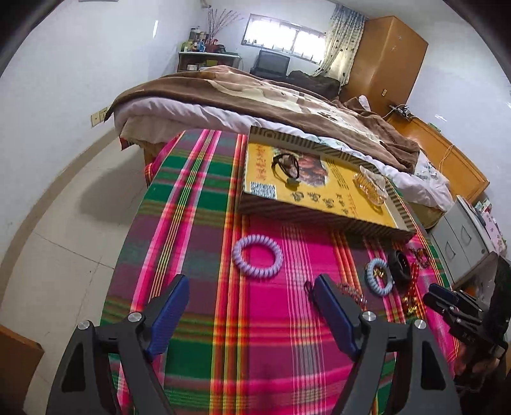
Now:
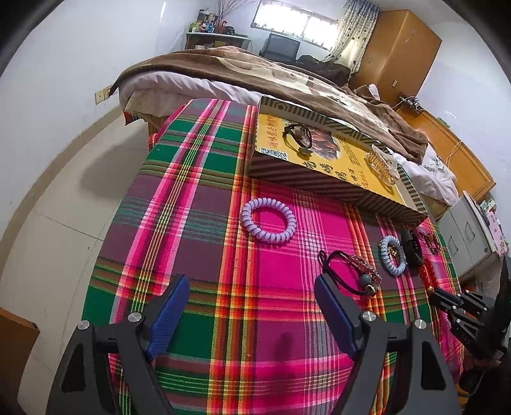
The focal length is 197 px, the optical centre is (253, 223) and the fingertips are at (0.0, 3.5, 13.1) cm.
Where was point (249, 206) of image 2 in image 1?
[239, 244]
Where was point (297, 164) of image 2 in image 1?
[284, 201]
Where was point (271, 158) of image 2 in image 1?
[259, 197]
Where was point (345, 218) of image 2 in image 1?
[332, 246]
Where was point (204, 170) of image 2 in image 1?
[197, 210]
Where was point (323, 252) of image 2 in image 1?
[309, 282]
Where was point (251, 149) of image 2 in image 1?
[241, 184]
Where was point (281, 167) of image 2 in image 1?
[268, 204]
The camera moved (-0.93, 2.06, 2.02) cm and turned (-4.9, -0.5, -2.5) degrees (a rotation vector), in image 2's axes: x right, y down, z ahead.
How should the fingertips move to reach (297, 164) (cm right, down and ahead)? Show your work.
In image 1: (284, 201)
Lens distortion: too large to triangulate
Depth ≈ 20.1 cm
Right of the camera ≈ 4.8 cm
Down from the camera ≈ -6.3 cm
From the fingertips = (right, down, depth) − fingertips = (4.8, -6.3, 20.1) − (0.0, 3.5, 13.1) = (4.8, -9.8, 7.0) cm
Between the fingers? no
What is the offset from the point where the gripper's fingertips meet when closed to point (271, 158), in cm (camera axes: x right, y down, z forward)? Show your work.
In image 1: (259, 197)
Lens distortion: too large to triangulate
Depth ≈ 19.9 cm
Right of the camera ≈ 1.9 cm
Down from the camera ≈ -6.9 cm
From the fingertips = (right, down, depth) − fingertips = (1.9, -6.9, 19.9) − (0.0, 3.5, 13.1) = (1.9, -10.4, 6.8) cm
Between the fingers? no
